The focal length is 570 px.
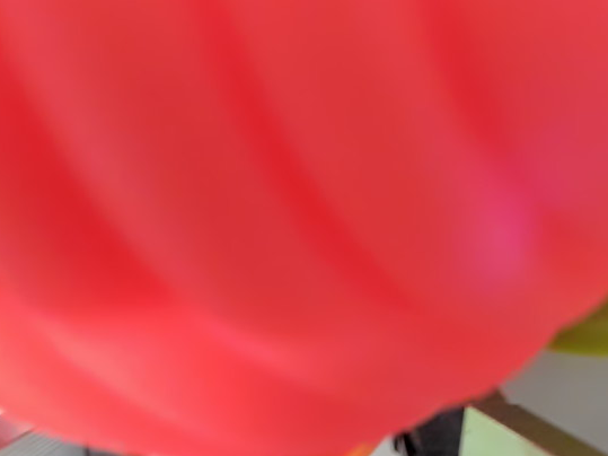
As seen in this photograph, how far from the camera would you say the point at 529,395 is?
0.127 meters

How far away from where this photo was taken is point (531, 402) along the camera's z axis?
12.7 cm

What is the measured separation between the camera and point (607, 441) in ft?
0.428

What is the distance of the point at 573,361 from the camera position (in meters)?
0.125

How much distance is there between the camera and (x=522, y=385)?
0.413 feet

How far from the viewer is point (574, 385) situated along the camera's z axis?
0.414 ft
